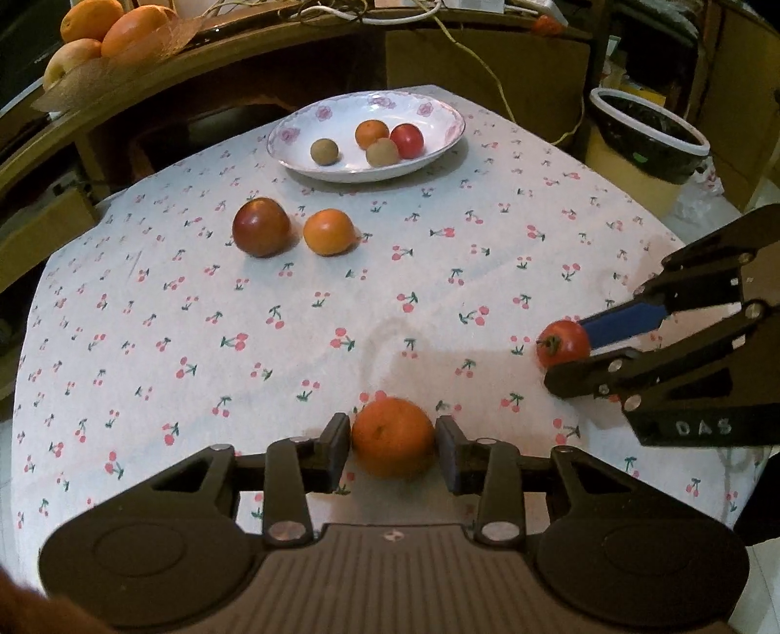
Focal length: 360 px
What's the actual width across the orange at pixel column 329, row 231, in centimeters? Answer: 3.3 centimeters
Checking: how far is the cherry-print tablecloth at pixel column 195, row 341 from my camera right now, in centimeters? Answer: 20.6 centimeters
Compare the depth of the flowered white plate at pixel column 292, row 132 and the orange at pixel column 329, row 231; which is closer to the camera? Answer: the orange
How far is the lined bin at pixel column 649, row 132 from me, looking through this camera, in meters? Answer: 0.408 meters
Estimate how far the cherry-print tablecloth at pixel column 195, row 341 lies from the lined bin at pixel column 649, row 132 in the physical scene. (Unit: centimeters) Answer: 67.0 centimeters
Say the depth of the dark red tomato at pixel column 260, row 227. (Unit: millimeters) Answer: 223 millimeters
